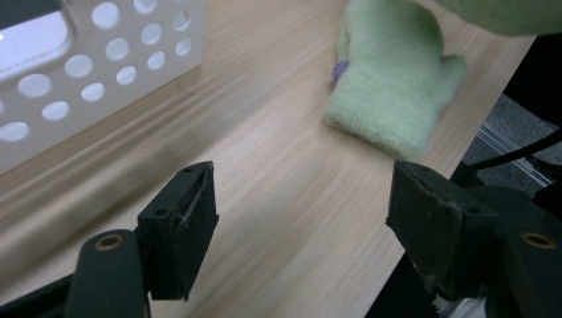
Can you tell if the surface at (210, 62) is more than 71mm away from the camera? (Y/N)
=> Y
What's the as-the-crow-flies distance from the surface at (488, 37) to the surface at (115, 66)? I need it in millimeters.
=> They're about 280mm apart.
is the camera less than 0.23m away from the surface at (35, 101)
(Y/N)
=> Y
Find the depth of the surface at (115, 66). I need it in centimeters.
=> Maybe 11.6cm.
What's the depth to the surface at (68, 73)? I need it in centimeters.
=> 10.2cm or so.
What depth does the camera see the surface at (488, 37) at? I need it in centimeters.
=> Its depth is about 24.1cm.
